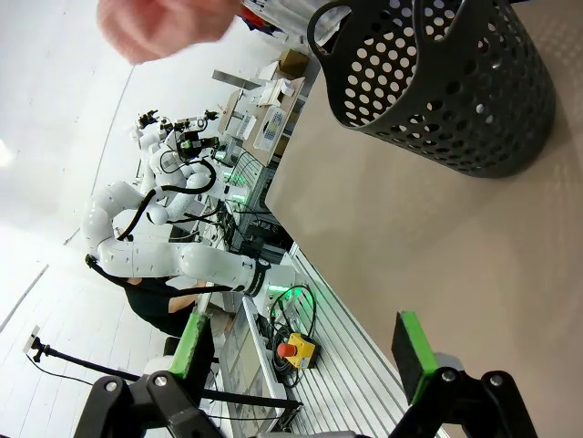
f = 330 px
What's the distance to the surface at column 311, row 197 from the camera position?
The camera is 2.8 feet from the surface at column 311, row 197.
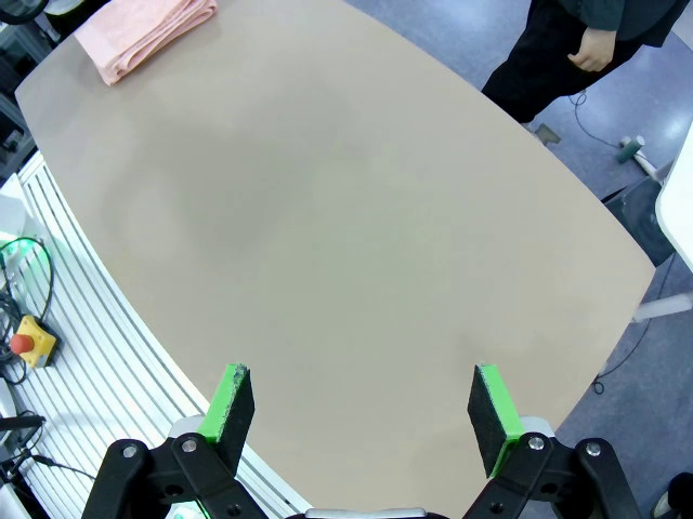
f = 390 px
What's the distance to the surface at column 337, row 158 from the camera position?
The camera is 1.8 feet from the surface at column 337, row 158.
